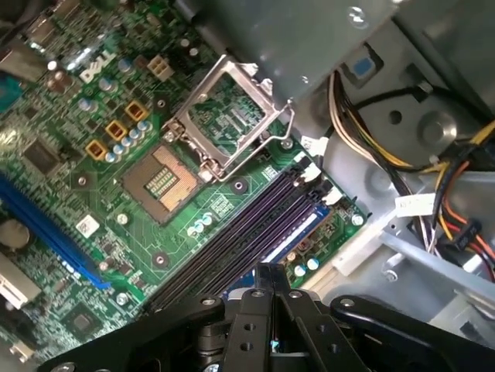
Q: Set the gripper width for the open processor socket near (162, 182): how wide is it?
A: 4.0cm
